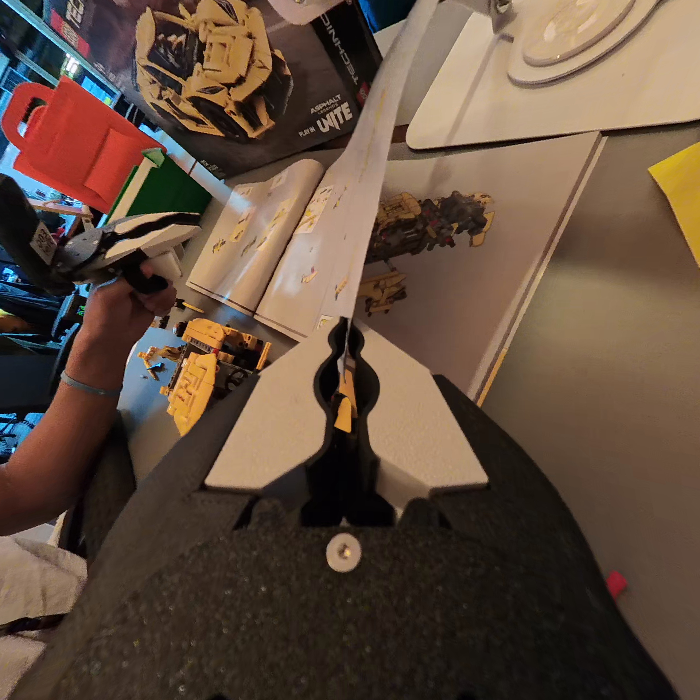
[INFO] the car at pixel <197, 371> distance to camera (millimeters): 248
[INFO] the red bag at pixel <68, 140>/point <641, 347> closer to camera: point <641, 347>
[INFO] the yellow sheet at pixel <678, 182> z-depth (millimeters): 146
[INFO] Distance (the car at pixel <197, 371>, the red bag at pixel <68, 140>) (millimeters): 1034
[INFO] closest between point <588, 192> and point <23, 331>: point <588, 192>
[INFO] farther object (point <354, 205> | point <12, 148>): point <12, 148>
